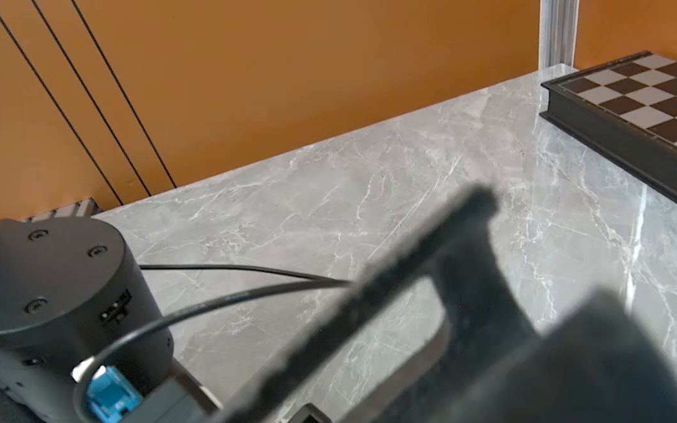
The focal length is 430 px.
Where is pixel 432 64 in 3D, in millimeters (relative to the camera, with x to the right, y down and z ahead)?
(146, -203, 659)

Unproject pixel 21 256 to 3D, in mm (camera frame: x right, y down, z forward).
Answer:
(-115, 18, 184)

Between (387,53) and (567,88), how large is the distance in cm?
25.9

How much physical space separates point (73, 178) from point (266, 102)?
0.858ft

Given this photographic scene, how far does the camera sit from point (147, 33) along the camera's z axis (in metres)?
0.578

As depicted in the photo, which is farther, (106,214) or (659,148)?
(106,214)

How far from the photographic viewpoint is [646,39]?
524mm

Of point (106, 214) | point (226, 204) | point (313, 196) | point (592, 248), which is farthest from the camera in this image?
point (106, 214)

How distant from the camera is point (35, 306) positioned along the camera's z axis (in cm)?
16.2

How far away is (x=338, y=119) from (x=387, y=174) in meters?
0.188

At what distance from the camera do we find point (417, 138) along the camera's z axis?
563 millimetres

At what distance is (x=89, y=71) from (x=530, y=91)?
21.91 inches

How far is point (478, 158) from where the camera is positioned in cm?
48.7

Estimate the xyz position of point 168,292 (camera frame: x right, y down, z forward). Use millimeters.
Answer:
(-155, 74, 433)

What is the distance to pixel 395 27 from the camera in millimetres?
626

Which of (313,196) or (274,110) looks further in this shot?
(274,110)

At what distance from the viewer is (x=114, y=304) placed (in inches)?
6.70

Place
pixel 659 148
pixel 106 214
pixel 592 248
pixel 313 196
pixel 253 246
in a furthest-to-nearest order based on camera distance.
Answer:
pixel 106 214, pixel 313 196, pixel 253 246, pixel 659 148, pixel 592 248

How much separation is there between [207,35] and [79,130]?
19.3cm

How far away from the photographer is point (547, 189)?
0.406 meters

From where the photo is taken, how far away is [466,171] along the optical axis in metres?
0.470

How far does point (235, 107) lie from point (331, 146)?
0.448 feet
